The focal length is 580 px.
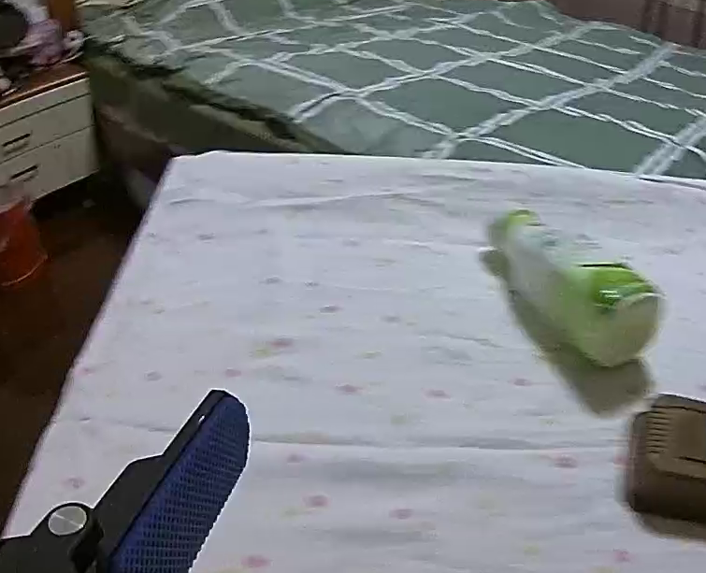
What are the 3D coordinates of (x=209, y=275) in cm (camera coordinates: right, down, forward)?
(-10.4, -0.7, 41.0)

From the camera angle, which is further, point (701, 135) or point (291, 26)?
point (291, 26)

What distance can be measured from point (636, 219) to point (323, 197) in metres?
0.273

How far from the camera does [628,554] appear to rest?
0.230m

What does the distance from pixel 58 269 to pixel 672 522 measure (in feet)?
5.882

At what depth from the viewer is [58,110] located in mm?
1663

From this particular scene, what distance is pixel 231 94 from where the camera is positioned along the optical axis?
127.2 cm

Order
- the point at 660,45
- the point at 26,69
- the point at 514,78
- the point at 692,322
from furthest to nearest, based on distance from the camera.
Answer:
the point at 660,45
the point at 26,69
the point at 514,78
the point at 692,322

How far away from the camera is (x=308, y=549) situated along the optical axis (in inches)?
9.66

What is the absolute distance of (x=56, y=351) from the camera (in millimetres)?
1396

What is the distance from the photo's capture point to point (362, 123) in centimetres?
112.4

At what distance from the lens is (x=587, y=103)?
1.229 meters

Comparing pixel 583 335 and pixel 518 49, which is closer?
pixel 583 335

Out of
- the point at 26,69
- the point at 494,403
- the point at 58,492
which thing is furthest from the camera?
the point at 26,69

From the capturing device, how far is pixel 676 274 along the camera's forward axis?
408mm

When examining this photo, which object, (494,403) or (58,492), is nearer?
(58,492)

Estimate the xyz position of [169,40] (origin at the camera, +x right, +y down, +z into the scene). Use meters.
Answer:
(-0.601, -0.736, 1.618)

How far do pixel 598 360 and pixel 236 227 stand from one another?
0.948 ft

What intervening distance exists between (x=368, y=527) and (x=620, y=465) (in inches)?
5.36

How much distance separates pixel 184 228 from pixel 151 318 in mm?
104

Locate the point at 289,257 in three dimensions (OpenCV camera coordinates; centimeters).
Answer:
(-4.7, -2.1, 42.6)

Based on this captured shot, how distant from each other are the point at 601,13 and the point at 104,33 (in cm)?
254.3

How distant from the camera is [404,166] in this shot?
0.500 metres
